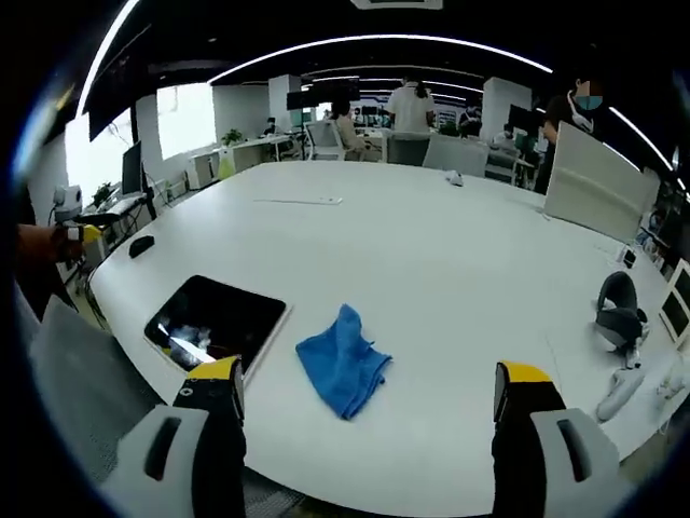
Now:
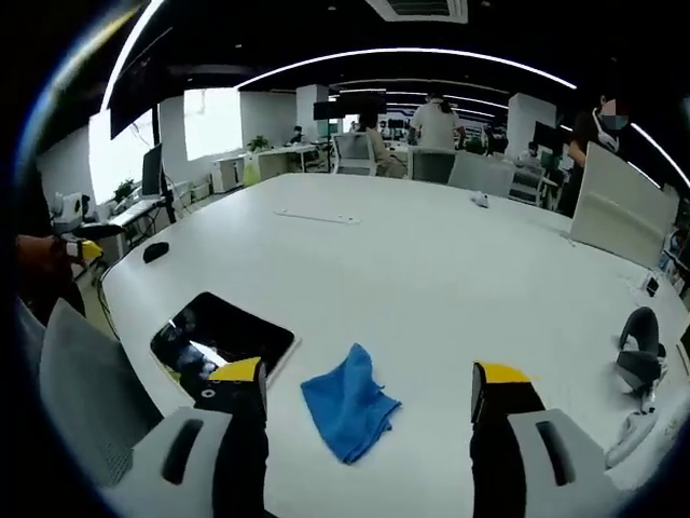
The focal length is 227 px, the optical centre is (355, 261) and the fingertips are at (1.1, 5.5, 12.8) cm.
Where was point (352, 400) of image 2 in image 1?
[345, 354]
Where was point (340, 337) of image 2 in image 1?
[328, 301]
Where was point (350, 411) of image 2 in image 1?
[345, 365]
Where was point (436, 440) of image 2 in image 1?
[428, 391]
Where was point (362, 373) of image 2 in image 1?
[352, 331]
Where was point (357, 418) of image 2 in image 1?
[351, 372]
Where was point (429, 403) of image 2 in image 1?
[418, 356]
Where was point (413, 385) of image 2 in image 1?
[400, 341]
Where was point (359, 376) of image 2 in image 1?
[350, 333]
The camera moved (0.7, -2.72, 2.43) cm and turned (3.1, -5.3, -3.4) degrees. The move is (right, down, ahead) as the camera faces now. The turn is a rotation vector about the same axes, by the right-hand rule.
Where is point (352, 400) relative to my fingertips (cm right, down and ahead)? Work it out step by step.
Match in image 1: (345, 354)
Lens distortion: too large to triangulate
Estimated depth ≈ 18.9 cm
Right of the camera ≈ -0.4 cm
Down from the camera ≈ 13.4 cm
Offset = (right, down, depth) − fingertips = (-0.4, 13.4, 18.9) − (1.1, 5.5, 12.8) = (-1.5, 7.9, 6.1) cm
Between the fingers? no
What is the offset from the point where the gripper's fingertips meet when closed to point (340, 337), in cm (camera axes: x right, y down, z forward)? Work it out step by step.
Match in image 1: (328, 301)
Lens distortion: small
Without the rotation = (328, 301) rotated by (-3.1, 5.3, 3.4) degrees = (346, 312)
Shift in y = 312 − 337 = -25 px
Pixels from centre = 312 − 261 = 51 px
Depth = (focal length × move down − pixels from centre × move ahead) / shift = (227 × (-2.72) − 51 × 2.43) / (-25) = (-617.44 − 123.93) / (-25) = -741.37 / (-25) = 29.7 cm
Right of the camera ≈ -2.1 cm
Down from the camera ≈ 10.3 cm
Offset = (right, down, depth) − fingertips = (-2.1, 10.3, 29.7) − (1.1, 5.5, 12.8) = (-3.2, 4.8, 16.9) cm
Between the fingers? no
